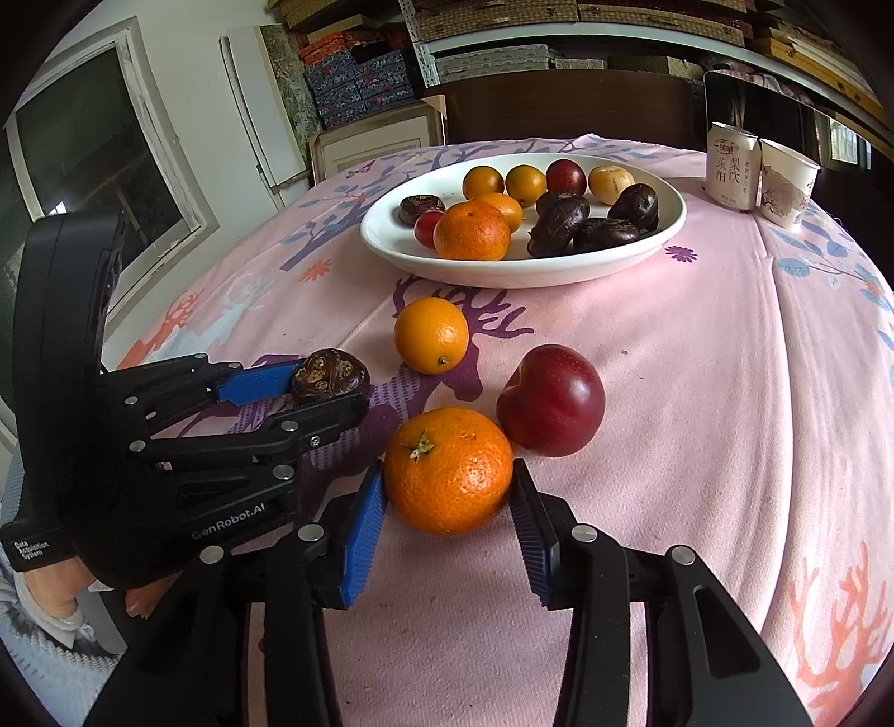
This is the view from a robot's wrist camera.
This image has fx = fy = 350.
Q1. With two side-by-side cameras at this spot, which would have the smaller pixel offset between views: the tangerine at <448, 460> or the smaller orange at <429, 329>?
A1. the smaller orange

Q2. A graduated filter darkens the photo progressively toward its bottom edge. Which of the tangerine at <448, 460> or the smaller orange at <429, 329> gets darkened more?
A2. the tangerine

